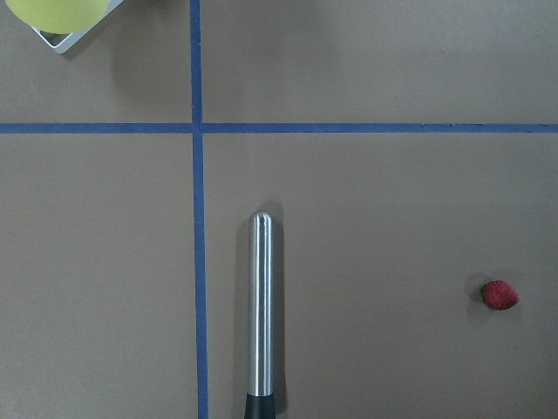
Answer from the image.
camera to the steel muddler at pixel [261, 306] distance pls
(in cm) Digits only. 38.7
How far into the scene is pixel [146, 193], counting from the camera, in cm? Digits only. 39.4
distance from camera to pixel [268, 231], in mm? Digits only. 392
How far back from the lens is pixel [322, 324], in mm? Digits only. 409
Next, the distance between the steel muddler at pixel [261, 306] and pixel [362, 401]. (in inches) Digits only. 5.7
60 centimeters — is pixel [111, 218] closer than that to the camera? Yes
